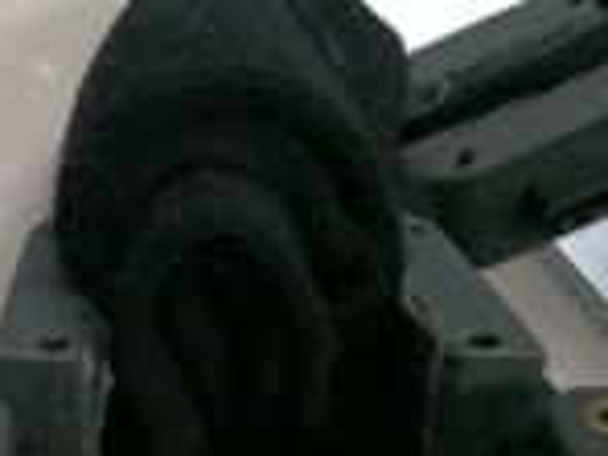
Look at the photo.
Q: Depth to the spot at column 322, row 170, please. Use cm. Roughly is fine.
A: About 9 centimetres.
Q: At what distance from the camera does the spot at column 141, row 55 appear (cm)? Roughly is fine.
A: About 9 centimetres.
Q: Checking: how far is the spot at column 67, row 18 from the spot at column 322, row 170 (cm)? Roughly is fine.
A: About 9 centimetres.
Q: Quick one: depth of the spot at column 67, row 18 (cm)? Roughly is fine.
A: About 16 centimetres.
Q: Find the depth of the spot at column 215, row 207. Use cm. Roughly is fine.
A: About 8 centimetres.
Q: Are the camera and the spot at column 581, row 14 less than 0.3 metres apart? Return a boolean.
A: True
